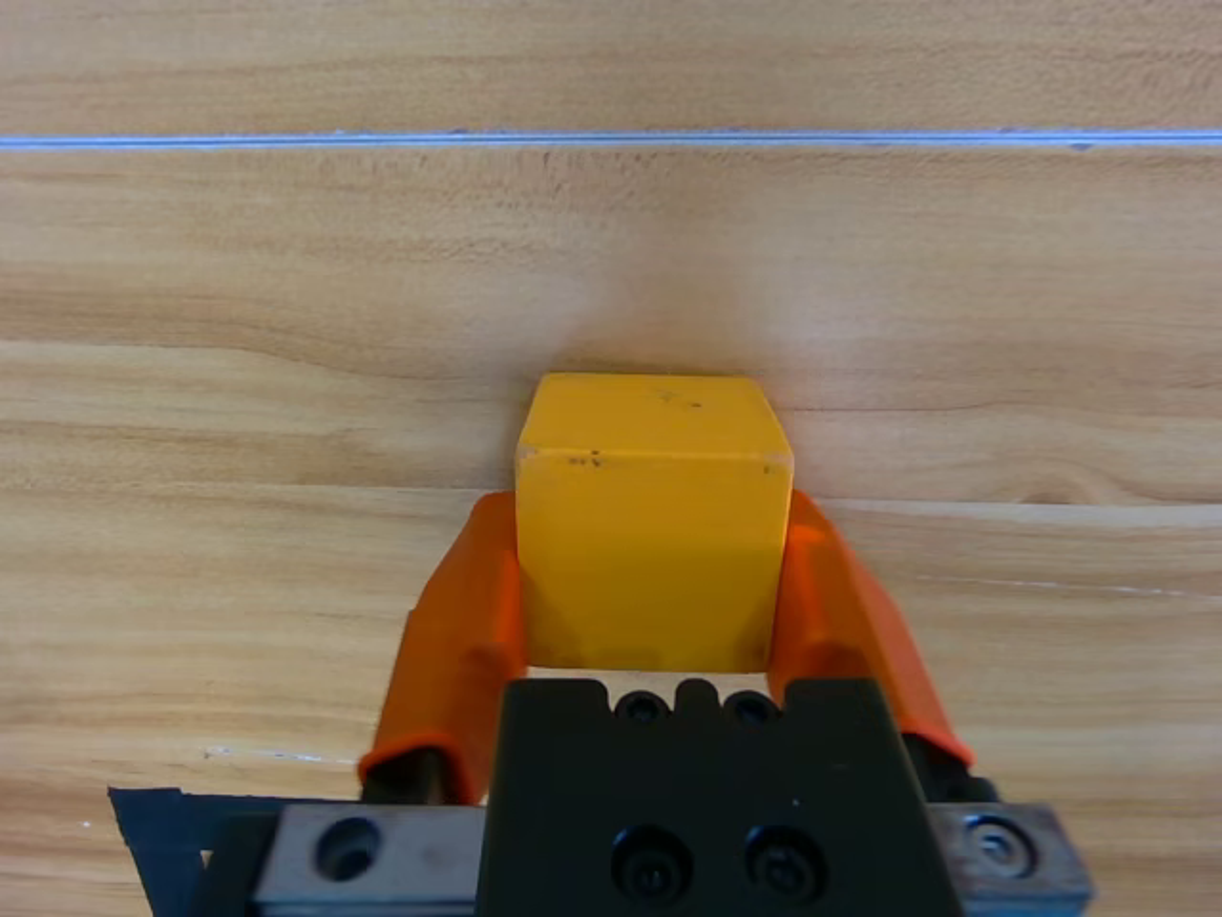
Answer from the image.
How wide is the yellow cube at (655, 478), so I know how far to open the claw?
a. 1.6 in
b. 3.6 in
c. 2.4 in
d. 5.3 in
a
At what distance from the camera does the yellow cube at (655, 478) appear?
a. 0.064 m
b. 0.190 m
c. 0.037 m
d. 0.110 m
d
